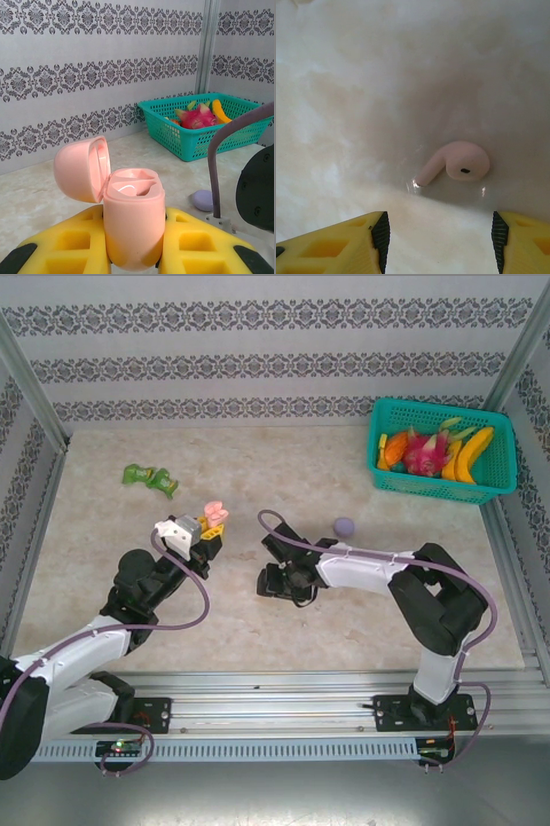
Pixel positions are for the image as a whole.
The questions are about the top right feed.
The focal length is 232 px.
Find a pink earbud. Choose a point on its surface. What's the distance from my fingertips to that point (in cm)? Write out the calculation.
Where the fingertips would meet: at (441, 222), depth ≈ 9.3 cm
Pink earbud: at (454, 162), depth ≈ 8.8 cm
Ahead = object depth − fingertip depth = 8.8 − 9.3 = -0.5 cm
Right of the fingertips ≈ 0.5 cm
Down from the fingertips ≈ -2.5 cm
Straight-line distance = √(ahead² + right² + down²) = √((-0.5)² + 0.5² + (-2.5)²) = 2.6 cm
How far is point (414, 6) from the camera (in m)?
0.083
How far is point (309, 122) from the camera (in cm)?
11.9
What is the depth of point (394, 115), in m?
0.098
